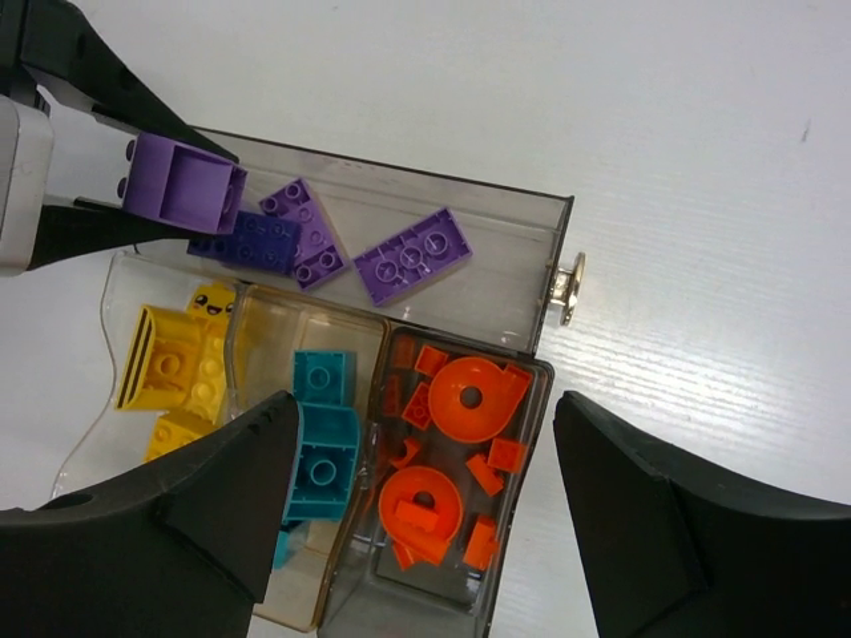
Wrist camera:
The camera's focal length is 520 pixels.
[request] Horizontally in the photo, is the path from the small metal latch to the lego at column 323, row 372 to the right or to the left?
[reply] left
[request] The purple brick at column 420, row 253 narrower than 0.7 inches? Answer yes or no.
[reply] No.
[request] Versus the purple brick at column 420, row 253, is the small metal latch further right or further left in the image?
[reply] right
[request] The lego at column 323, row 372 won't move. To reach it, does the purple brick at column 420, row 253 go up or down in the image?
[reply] down
